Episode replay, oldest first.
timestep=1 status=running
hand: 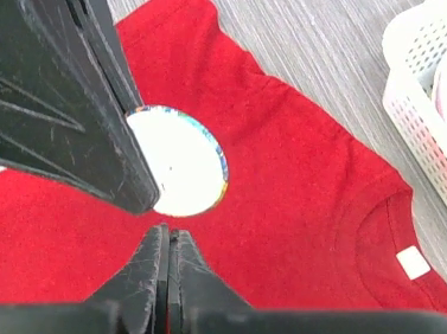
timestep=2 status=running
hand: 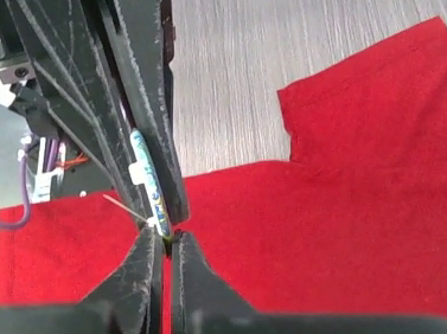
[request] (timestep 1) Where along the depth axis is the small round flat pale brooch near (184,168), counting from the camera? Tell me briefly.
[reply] About 152 millimeters from the camera.
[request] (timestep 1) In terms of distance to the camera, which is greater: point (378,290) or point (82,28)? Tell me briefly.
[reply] That would be point (378,290).
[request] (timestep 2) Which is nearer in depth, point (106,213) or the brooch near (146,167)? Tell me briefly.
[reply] The brooch near (146,167) is in front.
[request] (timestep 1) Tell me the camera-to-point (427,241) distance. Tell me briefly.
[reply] It's roughly 462 millimeters from the lens.
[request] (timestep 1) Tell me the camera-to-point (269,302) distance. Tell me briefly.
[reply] The depth is 425 millimeters.
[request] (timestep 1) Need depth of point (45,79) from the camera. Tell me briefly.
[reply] 136 millimeters.
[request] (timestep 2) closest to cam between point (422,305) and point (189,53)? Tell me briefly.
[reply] Point (422,305) sits closer.
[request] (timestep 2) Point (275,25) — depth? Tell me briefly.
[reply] The camera is 575 millimeters from point (275,25).
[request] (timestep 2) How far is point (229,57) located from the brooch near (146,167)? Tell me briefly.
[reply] That's roughly 455 millimeters.
